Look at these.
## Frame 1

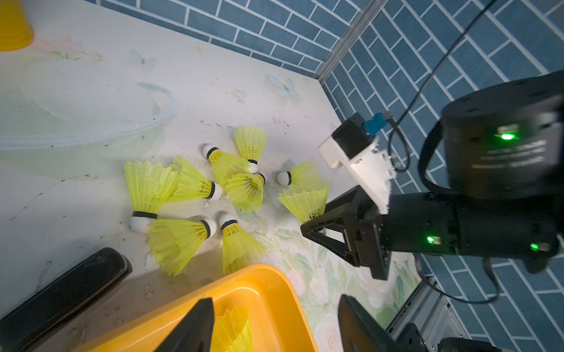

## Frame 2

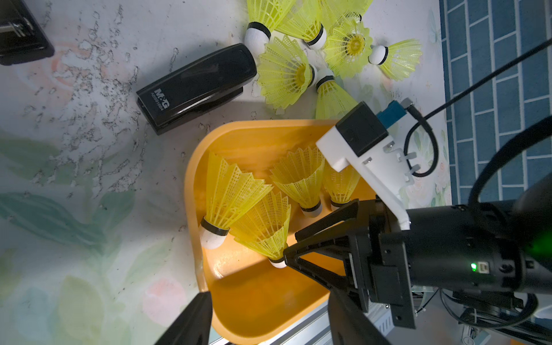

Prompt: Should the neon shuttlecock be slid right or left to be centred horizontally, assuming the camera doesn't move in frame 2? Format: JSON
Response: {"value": "left"}

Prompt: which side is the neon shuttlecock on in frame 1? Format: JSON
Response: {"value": "left"}

